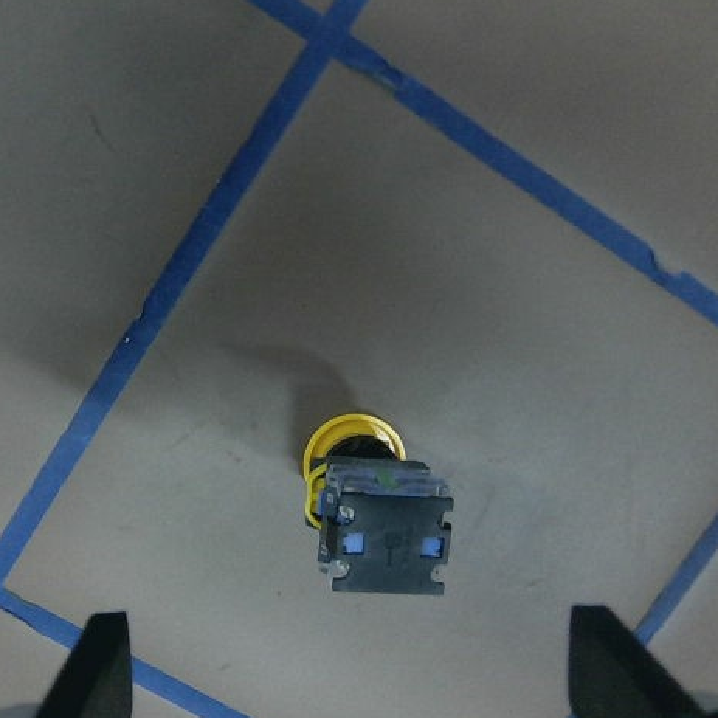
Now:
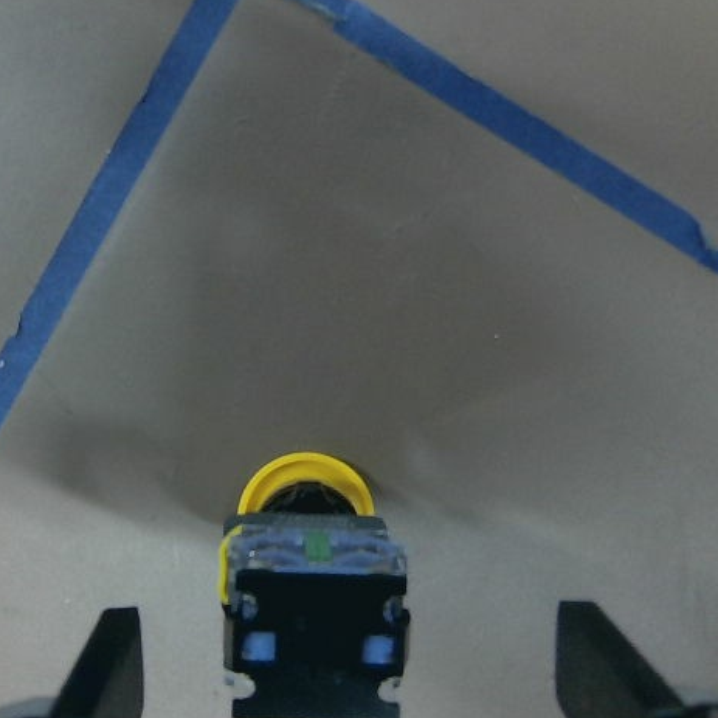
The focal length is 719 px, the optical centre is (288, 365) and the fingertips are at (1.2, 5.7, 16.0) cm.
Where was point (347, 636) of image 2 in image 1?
[411, 537]
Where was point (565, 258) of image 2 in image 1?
[554, 273]
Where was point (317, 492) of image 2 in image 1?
[372, 443]
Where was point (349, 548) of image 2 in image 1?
[407, 480]
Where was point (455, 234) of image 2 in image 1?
[474, 253]
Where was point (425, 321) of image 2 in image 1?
[448, 319]
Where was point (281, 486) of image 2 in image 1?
[342, 437]
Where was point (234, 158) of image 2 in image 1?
[314, 190]
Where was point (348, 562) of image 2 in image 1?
[409, 489]
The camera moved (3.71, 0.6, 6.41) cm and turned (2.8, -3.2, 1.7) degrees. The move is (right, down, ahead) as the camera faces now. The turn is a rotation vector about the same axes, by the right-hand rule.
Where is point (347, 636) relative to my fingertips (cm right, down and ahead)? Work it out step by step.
Match in image 1: (411, 537)
Lens distortion: small
Without the rotation = (411, 537) rotated by (-2.8, 3.2, -1.7) degrees = (460, 572)
Disparity in x = 460 - 347 = 113 px
Pixels from centre = 460 - 288 = 172 px
Depth = (focal length * move right - pixels from centre * move ahead) / disparity = (719 * 3.71 - 172 * 6.41) / 113 = (2667.49 - 1102.52) / 113 = 1564.97 / 113 = 13.8 cm
Right of the camera = (x - centre x) * depth / focal length = (347 - 288) * 13.8 / 719 = 1.1 cm
Down from the camera = (y - centre y) * depth / focal length = (636 - 365) * 13.8 / 719 = 5.2 cm
Offset = (right, down, depth) - fingertips = (1.1, 5.2, 13.8) - (1.2, 5.7, 16.0) = (-0.1, -0.5, -2.2) cm
Is that point where the fingertips would close? yes
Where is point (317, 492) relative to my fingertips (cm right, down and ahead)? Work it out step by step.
Match in image 1: (372, 443)
Lens distortion: small
Without the rotation = (372, 443) rotated by (-2.8, 3.2, -1.7) degrees = (417, 476)
Disparity in x = 417 - 317 = 100 px
Pixels from centre = 417 - 288 = 129 px
Depth = (focal length * move right - pixels from centre * move ahead) / disparity = (719 * 3.71 - 129 * 6.41) / 100 = (2667.49 - 826.89) / 100 = 1840.6 / 100 = 18.4 cm
Right of the camera = (x - centre x) * depth / focal length = (317 - 288) * 18.4 / 719 = 0.7 cm
Down from the camera = (y - centre y) * depth / focal length = (492 - 365) * 18.4 / 719 = 3.3 cm
Offset = (right, down, depth) - fingertips = (0.7, 3.3, 18.4) - (1.2, 5.7, 16.0) = (-0.5, -2.4, 2.4) cm
Is that point where the fingertips would close? no
